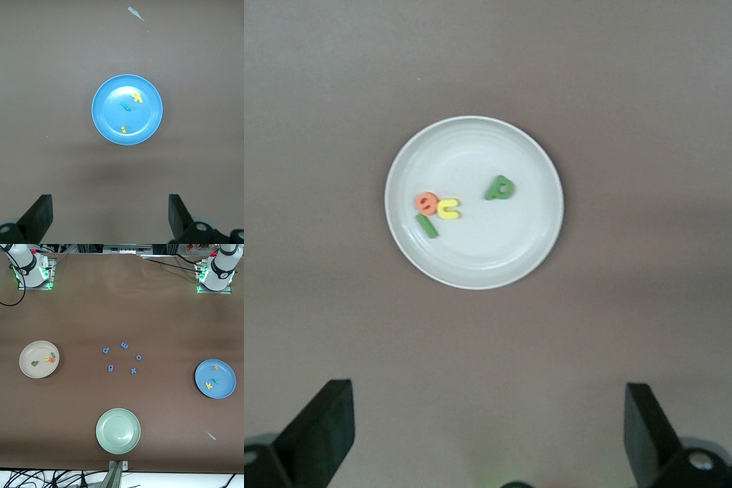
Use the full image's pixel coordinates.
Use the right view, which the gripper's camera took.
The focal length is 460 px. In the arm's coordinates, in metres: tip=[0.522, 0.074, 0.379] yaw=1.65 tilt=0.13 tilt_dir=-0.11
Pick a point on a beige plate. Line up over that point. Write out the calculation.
Beige plate: pixel (475, 134)
Going straight down, the gripper lands at: (518, 198)
Offset right in the picture ≈ -0.047 m
Offset up in the picture ≈ 0.073 m
Picture right, in the arm's axes = (cos(yaw), sin(yaw)) = (cos(1.65), sin(1.65)) = (-0.079, 0.997)
Picture up, in the arm's axes = (-sin(yaw), cos(yaw)) = (-0.997, -0.079)
Move = offset right × picture right + offset up × picture up = -0.047 × (-0.079, 0.997) + 0.073 × (-0.997, -0.079) = (-0.069, -0.053) m
Goal = tip + move = (0.522, 0.074) + (-0.069, -0.053) = (0.453, 0.021) m
Distance to move = √((-0.069)² + (-0.053)²) = 0.087 m
Lined up already (within 0.02 m)? 0.087 ≥ 0.02, so no
